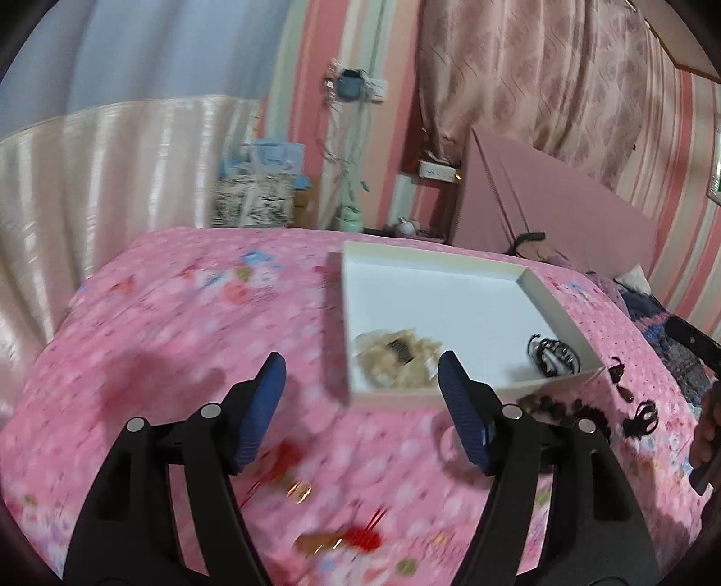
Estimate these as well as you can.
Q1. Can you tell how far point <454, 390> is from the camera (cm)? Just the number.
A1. 9.2

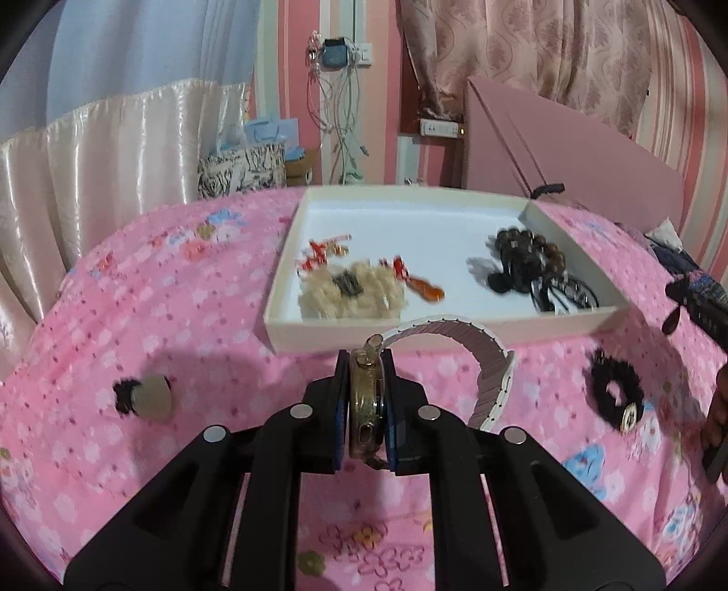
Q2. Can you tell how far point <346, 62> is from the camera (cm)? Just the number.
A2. 74.3

